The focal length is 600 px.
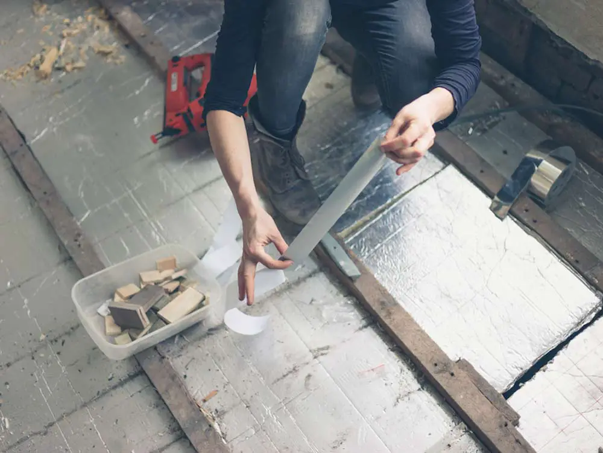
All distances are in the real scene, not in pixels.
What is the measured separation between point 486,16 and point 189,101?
105 centimetres

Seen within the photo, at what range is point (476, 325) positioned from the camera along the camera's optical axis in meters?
1.63

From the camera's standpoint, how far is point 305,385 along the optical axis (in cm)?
156

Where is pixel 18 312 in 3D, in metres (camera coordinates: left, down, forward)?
(0.79, 0.24, 1.69)

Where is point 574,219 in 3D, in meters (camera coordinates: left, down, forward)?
(-0.82, -0.02, 1.80)

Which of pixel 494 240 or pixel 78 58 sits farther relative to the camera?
pixel 78 58

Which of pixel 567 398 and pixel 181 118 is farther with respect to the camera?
pixel 181 118

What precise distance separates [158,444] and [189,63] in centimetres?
124

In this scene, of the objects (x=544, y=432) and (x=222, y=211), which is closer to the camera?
(x=544, y=432)

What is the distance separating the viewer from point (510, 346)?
160 cm

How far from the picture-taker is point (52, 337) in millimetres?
1644

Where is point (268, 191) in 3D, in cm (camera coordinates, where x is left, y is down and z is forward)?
(10, -10, 179)

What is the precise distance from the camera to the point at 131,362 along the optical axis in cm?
160

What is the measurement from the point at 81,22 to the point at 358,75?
1.13 meters

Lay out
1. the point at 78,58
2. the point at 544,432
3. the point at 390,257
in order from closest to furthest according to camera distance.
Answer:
the point at 544,432 → the point at 390,257 → the point at 78,58

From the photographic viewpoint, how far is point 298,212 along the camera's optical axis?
1755mm

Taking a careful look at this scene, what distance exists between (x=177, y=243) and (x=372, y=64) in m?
0.74

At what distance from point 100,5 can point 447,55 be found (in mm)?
1504

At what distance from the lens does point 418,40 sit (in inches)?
58.9

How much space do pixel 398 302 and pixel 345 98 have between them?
2.53ft

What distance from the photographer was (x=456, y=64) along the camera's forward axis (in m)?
1.46

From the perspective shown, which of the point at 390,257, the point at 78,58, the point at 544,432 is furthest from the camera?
the point at 78,58

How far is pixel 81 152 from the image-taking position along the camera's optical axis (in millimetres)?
1989
